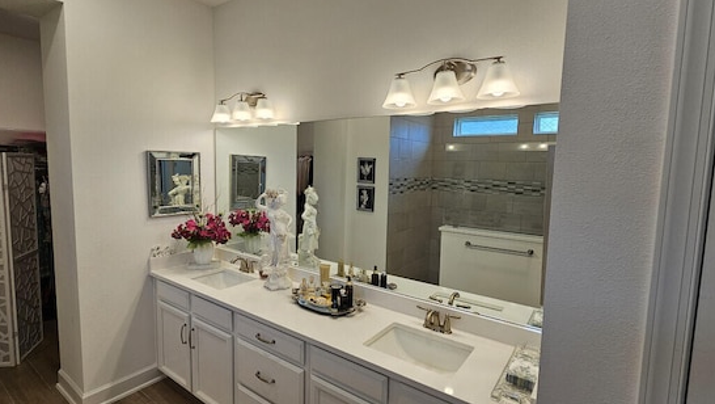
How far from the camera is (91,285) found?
7.68 feet

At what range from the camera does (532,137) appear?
1.57m

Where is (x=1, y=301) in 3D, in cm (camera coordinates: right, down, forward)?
(-278, 77, 280)

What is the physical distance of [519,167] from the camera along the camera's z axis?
5.29ft

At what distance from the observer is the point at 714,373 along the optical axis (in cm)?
57

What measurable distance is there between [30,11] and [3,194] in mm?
1412

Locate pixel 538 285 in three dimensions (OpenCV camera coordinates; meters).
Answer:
(0.82, 0.37, 1.57)

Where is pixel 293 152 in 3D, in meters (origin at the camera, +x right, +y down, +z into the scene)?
(-0.44, -0.34, 2.45)

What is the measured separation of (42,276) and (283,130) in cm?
317

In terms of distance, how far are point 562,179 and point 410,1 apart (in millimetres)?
1529

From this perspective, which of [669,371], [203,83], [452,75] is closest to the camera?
[669,371]

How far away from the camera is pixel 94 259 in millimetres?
2342

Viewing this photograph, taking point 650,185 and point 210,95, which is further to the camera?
point 210,95

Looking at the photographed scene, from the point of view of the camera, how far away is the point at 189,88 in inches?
108

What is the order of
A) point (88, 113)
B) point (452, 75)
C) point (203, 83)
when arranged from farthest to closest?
point (203, 83)
point (88, 113)
point (452, 75)

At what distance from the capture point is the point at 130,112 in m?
2.43

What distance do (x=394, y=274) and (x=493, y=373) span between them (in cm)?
76

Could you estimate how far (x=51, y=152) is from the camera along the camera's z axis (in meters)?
2.40

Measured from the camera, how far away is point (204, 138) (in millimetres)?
2860

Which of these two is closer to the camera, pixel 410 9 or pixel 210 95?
pixel 410 9

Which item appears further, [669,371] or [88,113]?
[88,113]

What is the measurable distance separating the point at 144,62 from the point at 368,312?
229cm

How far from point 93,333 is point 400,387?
218 centimetres
